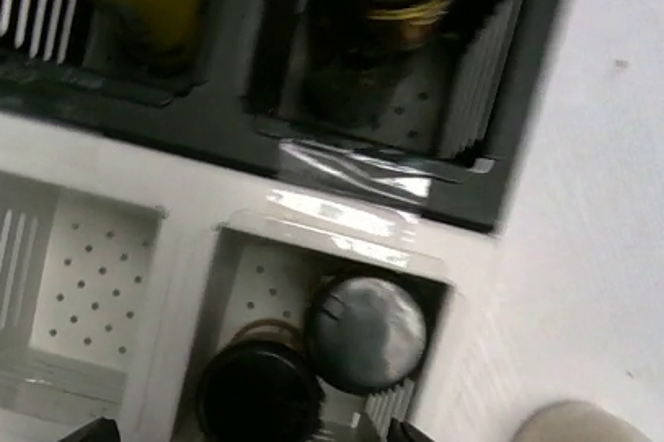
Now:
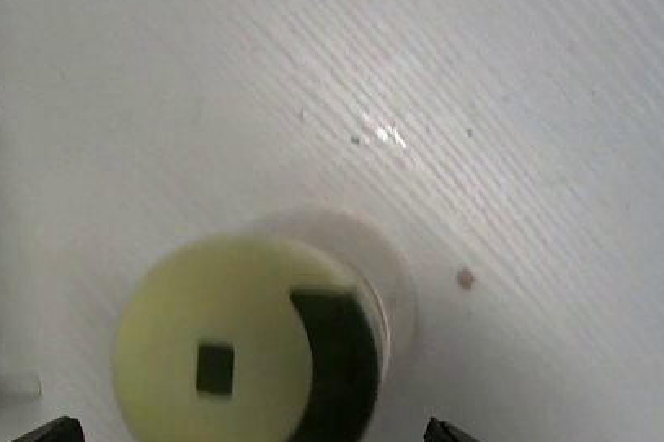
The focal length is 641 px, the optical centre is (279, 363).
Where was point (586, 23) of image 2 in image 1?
out of view
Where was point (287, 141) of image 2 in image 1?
[595, 358]
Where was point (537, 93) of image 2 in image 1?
out of view
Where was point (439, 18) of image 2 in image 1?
out of view
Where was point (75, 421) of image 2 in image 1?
on the gripper
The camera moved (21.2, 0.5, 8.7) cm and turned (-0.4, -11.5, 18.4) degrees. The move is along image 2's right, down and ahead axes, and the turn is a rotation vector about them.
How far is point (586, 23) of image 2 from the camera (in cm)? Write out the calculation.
In image 1: out of view, so can't triangulate
Depth ≈ 18.1 cm
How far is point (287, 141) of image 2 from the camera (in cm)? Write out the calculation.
In image 1: (595, 358)
Lens distortion: small
Corrected for the turn = (595, 358) rotated by (0.4, 11.5, -18.4) degrees = (751, 218)
Shift in x = 751 − 287 = 464 px
Pixels from centre = 751 − 279 = 472 px
Depth = (focal length × move right − pixels from centre × move ahead) ÷ shift = (641 × 21.2 − 472 × 8.7) ÷ 464 = (13589.2 − 4106.4) ÷ 464 = 9482.8 ÷ 464 = 20.4 cm
